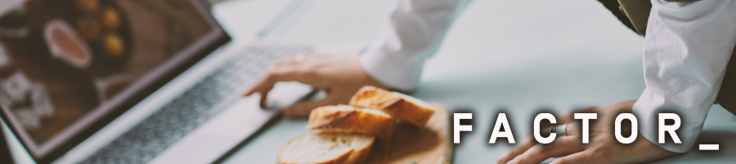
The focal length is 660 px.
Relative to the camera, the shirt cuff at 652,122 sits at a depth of 69.3 cm.
